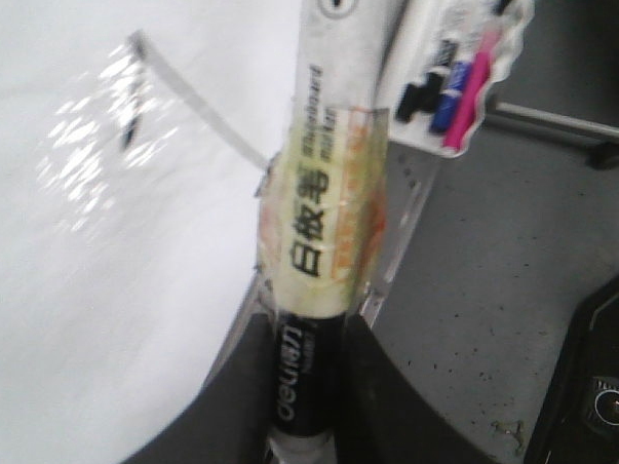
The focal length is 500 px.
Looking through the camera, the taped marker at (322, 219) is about 9.2 cm away.
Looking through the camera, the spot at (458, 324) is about 100.5 cm away.
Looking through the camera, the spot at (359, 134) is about 8.7 cm away.
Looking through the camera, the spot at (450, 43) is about 42.2 cm away.
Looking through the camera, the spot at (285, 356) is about 10.3 cm away.
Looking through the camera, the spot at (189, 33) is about 22.8 cm away.
